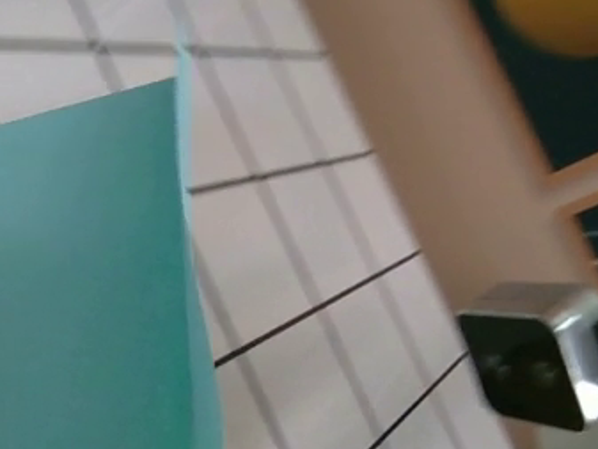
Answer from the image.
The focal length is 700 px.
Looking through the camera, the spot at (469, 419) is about 60.2 cm away.
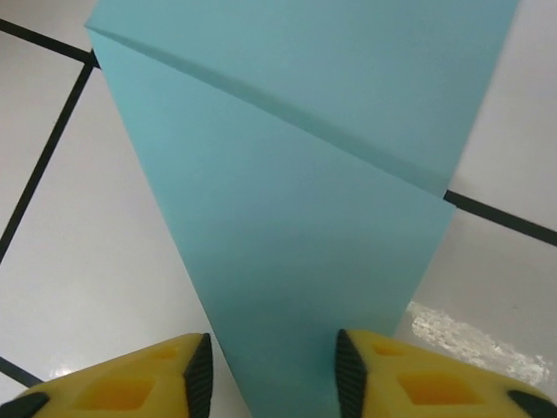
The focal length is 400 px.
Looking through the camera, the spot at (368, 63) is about 12.0 cm away.
